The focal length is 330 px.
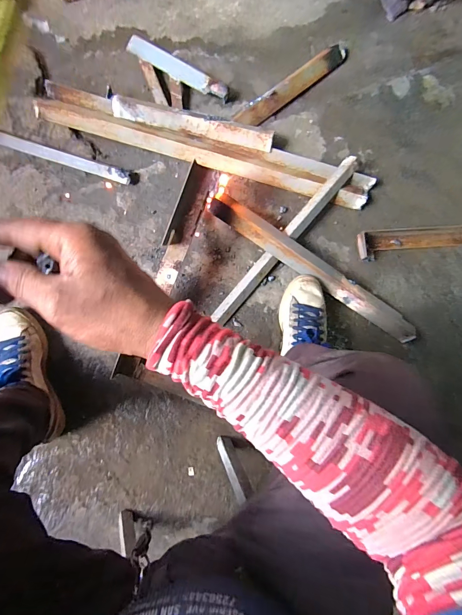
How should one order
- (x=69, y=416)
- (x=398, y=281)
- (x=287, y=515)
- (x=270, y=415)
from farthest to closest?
(x=398, y=281) > (x=69, y=416) > (x=287, y=515) > (x=270, y=415)

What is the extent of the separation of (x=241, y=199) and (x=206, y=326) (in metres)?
0.62

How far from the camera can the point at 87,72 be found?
2.604 ft

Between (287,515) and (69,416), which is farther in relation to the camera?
(69,416)

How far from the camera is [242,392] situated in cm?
20.7

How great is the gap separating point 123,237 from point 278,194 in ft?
1.24

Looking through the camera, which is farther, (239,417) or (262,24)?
(262,24)

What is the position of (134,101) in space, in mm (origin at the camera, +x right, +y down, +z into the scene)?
(-218, -464, 741)

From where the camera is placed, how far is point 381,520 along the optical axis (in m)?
0.19

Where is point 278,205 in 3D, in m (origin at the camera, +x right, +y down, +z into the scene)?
(0.114, -0.243, 0.784)

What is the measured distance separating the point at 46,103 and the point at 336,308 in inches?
31.84

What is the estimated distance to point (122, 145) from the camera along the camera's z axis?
77.4cm

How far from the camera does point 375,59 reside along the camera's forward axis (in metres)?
0.85

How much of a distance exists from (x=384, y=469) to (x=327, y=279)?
0.58 m

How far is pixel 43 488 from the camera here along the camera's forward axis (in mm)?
703

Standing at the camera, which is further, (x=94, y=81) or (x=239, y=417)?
(x=94, y=81)

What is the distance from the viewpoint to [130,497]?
28.17 inches

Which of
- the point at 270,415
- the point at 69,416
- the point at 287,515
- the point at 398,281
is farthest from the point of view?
the point at 398,281

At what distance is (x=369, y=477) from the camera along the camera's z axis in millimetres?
188

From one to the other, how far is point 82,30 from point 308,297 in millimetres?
851

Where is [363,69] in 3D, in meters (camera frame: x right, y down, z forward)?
(0.340, -0.611, 0.842)

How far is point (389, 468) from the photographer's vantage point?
187mm

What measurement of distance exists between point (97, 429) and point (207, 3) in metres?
1.06
